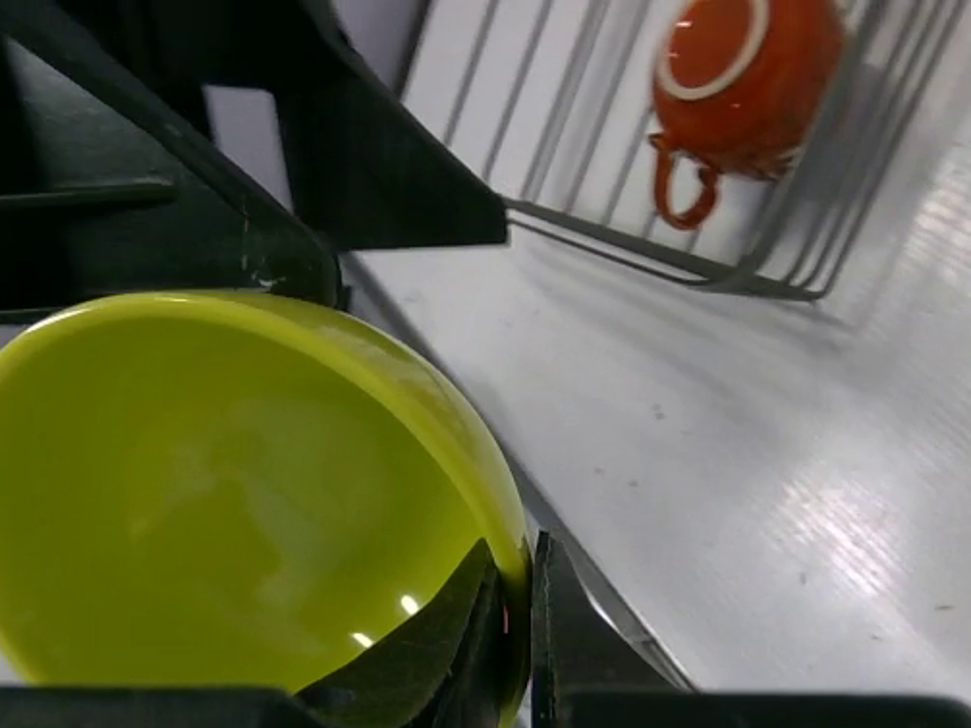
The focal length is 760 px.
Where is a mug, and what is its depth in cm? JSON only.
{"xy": [746, 68], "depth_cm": 28.9}
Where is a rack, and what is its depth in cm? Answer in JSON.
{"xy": [564, 153], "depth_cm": 46.8}
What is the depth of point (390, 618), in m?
0.184
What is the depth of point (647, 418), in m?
0.408
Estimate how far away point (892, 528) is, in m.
0.317
